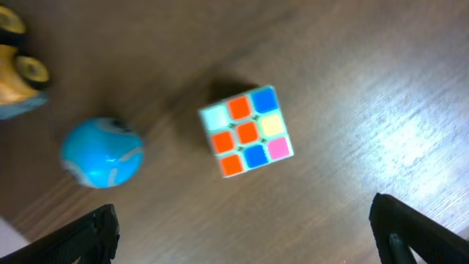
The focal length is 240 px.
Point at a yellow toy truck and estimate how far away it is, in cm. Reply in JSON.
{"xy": [23, 70], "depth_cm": 19.5}
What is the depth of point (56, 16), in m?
0.212
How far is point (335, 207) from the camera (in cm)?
24.9
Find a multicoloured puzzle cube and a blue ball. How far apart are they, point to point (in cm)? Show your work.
Multicoloured puzzle cube: pixel (246, 132), depth ≈ 17.5 cm
Blue ball: pixel (103, 146), depth ≈ 17.9 cm
Offset in the image plane ≈ 10.8 cm
Depth offset = 17.9 − 17.5 = 0.4 cm
Distance = √(offset in the image plane² + depth offset²) = √(10.8² + 0.4²) = 10.8 cm
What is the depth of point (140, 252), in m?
0.255
